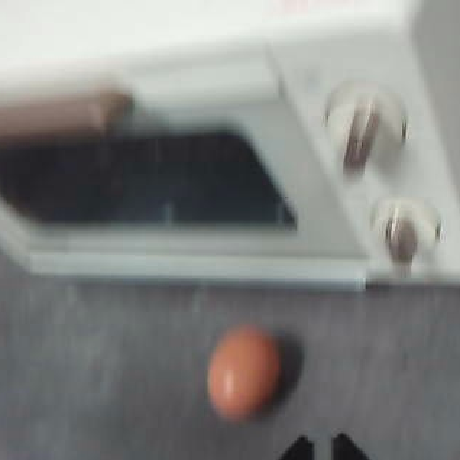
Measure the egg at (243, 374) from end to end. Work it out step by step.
Actual size ≈ 5.8 cm
Opposite edges: (243, 327), (243, 420)
Size in pixels = 420 - 327 = 93 px
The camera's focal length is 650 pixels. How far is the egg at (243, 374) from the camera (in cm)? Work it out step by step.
Distance = focal length · actual size / size in pixels = 650 · 5.8 / 93 = 40.5 cm
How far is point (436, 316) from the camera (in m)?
0.402
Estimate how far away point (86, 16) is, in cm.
33.3
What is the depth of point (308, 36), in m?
0.259
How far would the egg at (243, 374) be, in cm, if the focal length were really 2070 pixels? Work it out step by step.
Distance = focal length · actual size / size in pixels = 2070 · 5.8 / 93 = 129.1 cm
